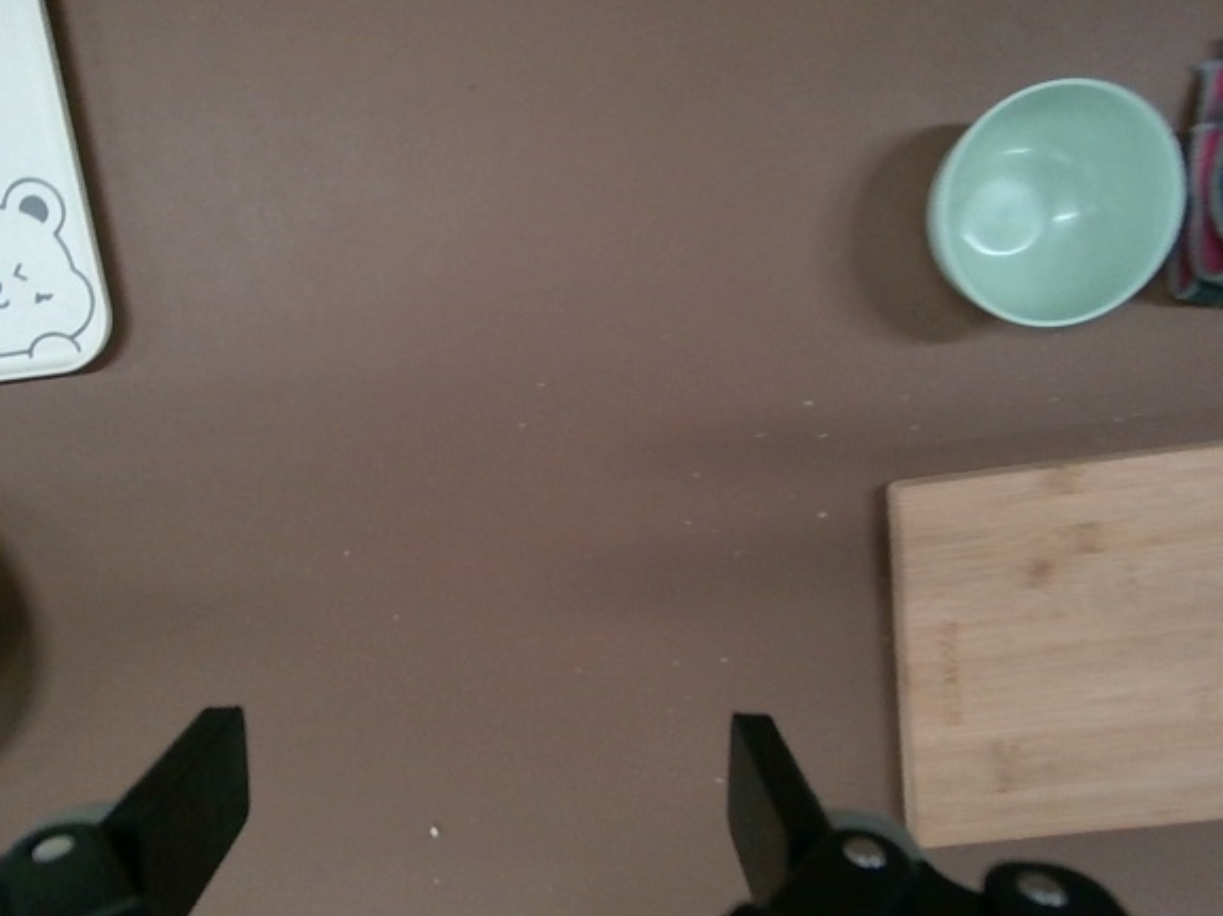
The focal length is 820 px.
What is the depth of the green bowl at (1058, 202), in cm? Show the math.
Real span ~ 11.8 cm
Edges: (971, 127), (1148, 279)
Span in pixels = sqrt((1148 - 971)**2 + (279 - 127)**2) = 233 px
Distance = focal length * real span / span in pixels = 820 * 11.8 / 233 = 41.5 cm
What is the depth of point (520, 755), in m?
0.525
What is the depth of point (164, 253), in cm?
47.6
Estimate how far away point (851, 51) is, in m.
0.447
